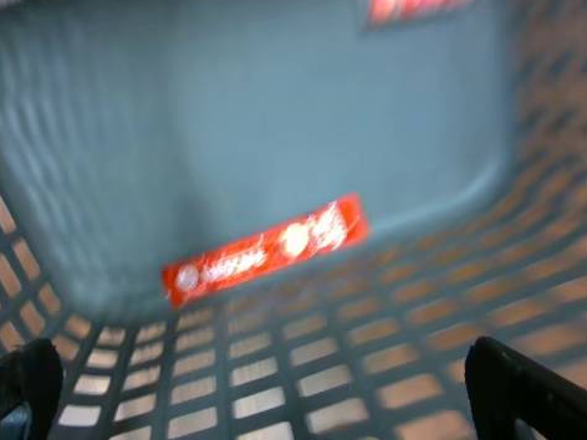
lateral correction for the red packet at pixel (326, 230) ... Right.
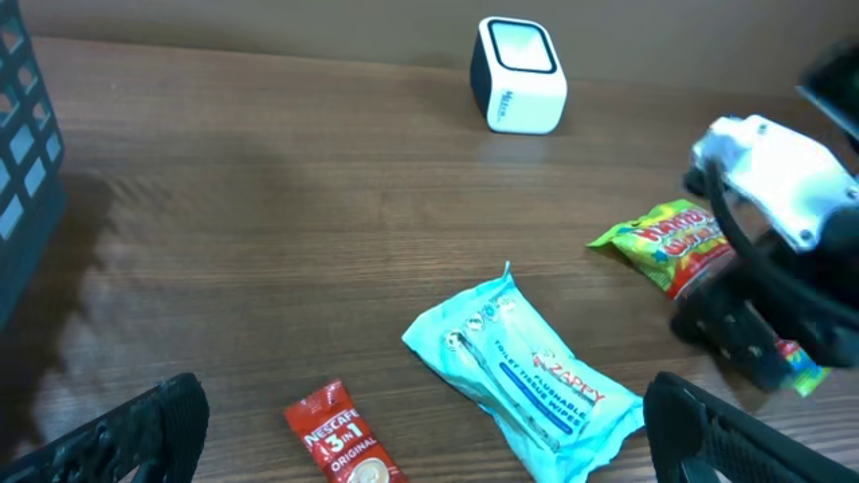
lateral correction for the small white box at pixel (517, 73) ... Right.
